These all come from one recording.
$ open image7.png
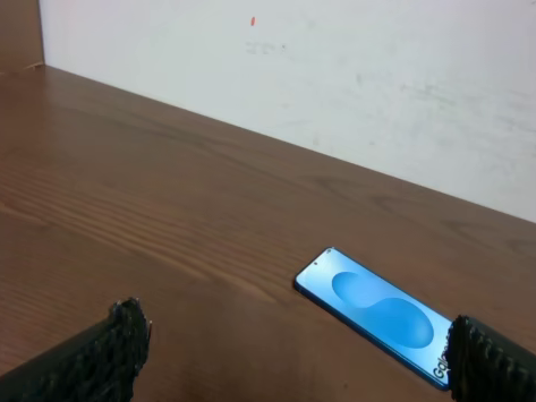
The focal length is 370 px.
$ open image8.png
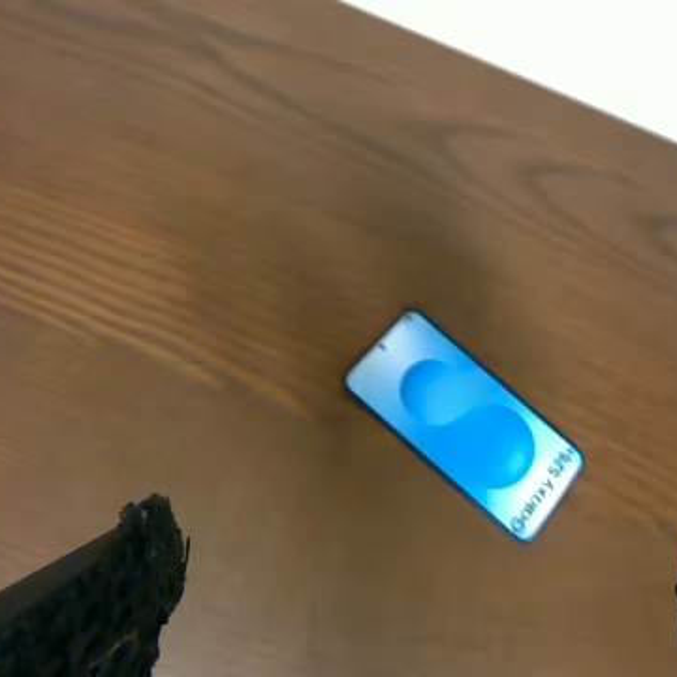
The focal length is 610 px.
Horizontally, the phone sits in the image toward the right.
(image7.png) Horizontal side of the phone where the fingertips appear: left
